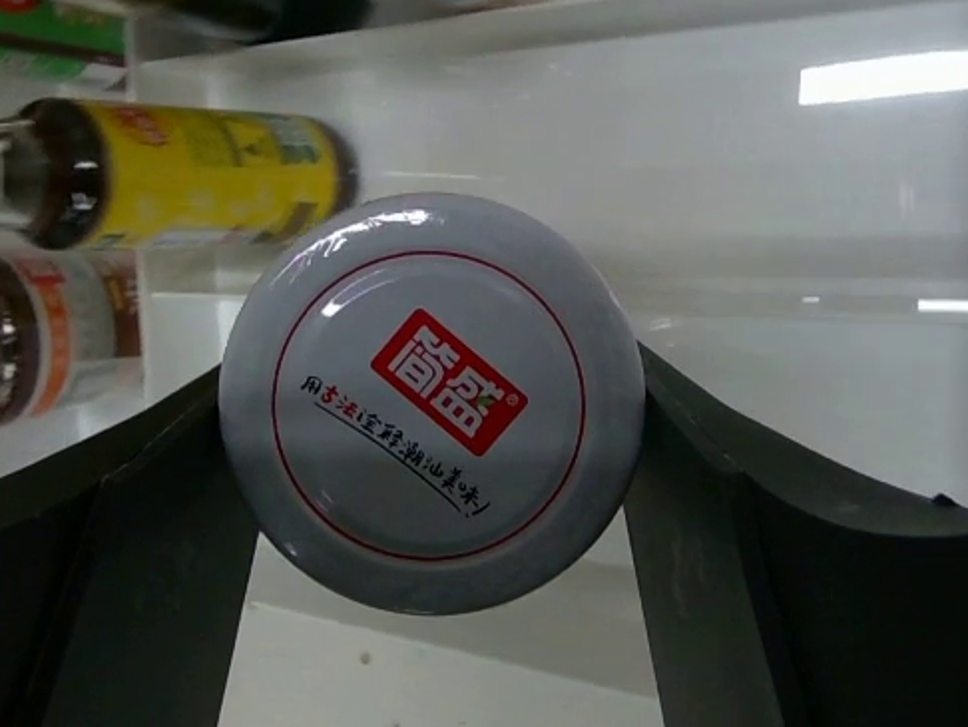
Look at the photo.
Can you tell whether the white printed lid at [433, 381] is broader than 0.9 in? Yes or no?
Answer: Yes.
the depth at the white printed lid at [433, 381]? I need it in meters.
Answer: 0.102 m.
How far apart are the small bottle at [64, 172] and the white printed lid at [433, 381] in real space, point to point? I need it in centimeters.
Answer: 12.5 cm.
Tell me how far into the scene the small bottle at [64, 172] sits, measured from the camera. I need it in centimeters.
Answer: 18.2 cm.
